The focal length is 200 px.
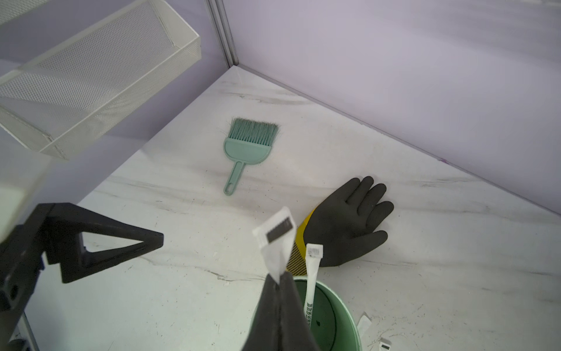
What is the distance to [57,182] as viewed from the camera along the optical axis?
429mm

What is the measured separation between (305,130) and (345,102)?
0.402 ft

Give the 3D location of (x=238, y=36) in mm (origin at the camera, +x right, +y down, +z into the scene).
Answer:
(-112, -371, 580)

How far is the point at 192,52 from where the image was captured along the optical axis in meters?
0.40

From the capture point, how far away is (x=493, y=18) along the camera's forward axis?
0.26 metres

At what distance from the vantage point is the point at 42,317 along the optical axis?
0.36 m

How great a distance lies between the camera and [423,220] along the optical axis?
1.196ft

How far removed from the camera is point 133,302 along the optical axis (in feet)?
1.15

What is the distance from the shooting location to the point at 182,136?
0.52m

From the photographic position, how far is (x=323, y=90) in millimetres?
517

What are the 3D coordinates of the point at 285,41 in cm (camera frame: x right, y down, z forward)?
(2.1, -30.1, 49.0)

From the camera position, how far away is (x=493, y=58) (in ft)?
0.93

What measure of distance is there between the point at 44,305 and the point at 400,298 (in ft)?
2.08

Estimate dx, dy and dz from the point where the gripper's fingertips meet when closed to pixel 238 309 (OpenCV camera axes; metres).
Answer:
(-0.066, 0.164, 0.235)

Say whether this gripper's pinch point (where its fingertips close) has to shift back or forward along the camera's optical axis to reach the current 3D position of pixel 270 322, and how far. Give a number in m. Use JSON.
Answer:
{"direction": "back", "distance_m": 0.030}

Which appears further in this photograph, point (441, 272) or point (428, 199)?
point (428, 199)

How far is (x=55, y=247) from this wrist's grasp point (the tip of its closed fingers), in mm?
182

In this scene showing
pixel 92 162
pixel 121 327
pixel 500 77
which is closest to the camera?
pixel 500 77

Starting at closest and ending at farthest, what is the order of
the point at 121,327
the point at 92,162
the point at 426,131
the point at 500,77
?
the point at 500,77 → the point at 121,327 → the point at 426,131 → the point at 92,162

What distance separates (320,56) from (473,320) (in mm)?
521

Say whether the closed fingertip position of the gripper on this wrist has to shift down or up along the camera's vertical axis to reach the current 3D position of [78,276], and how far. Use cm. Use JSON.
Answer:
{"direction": "down", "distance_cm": 3.4}

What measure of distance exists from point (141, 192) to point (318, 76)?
497 millimetres

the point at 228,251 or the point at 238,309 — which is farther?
the point at 228,251

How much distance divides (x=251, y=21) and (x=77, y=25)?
35.5 centimetres

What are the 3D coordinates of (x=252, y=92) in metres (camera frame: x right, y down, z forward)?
(-0.070, -0.211, 0.567)

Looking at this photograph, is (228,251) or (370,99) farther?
(370,99)

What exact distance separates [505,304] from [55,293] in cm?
77.2
